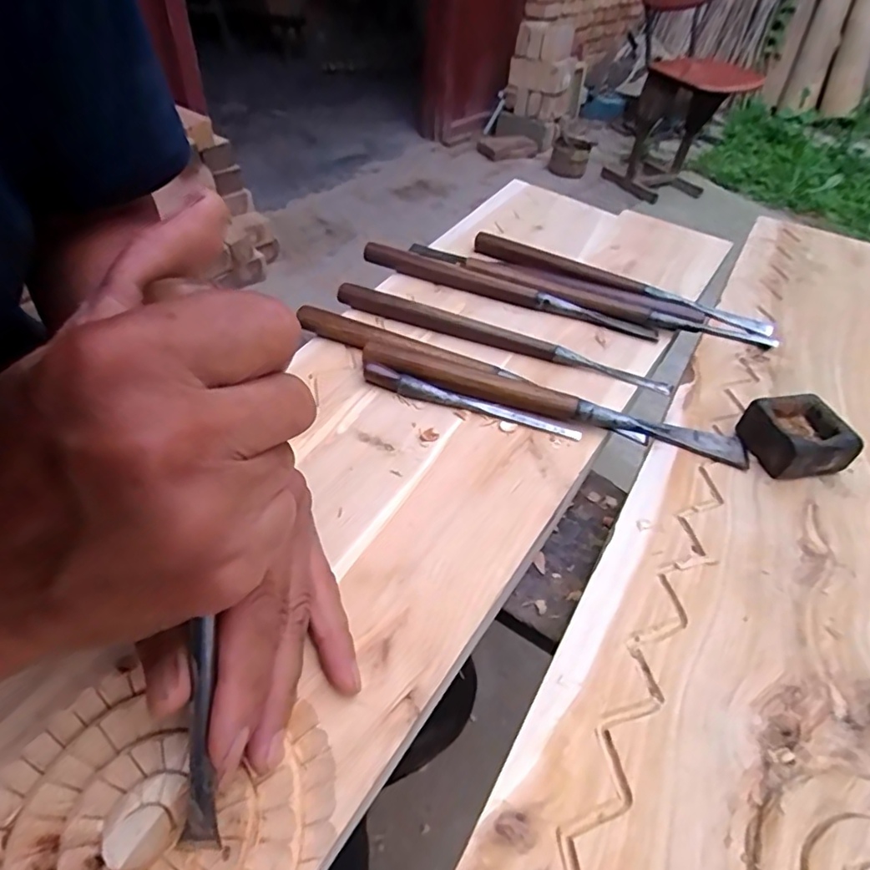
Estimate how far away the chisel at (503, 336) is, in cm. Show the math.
Edge pixels: (336, 292), (669, 387)
True size ≈ 26.0 cm
Size in pixels = √((669 − 336)² + (387 − 292)²) = 346 px
Focal length ≈ 560 px
Depth = focal length × true size / size in pixels = 560 × 26.0 / 346 = 42.1 cm
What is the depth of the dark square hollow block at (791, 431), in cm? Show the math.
Edge pixels: (737, 436), (860, 437)
True size ≈ 7.5 cm
Size in pixels = √((860 − 737)² + (437 − 436)²) = 123 px
Depth = focal length × true size / size in pixels = 560 × 7.5 / 123 = 34.1 cm
